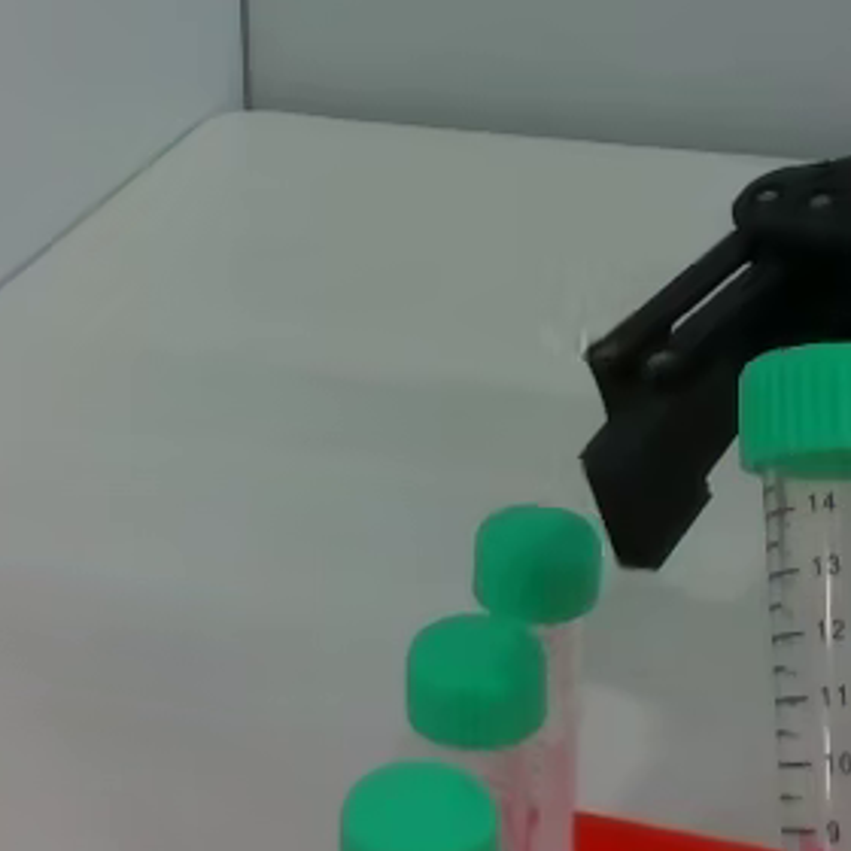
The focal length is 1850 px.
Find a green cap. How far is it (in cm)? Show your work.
Location: (417, 822)
Edge pixels: (341, 844), (496, 844)
Size in the image = 496 - 341 = 155 px
Physical size ≈ 2.0 cm
Distance = focal length * physical size / size in the image = 1850 * 2.0 / 155 = 23.9 cm
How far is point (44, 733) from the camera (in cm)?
43.7
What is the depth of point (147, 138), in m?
0.77
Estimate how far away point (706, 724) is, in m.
0.44
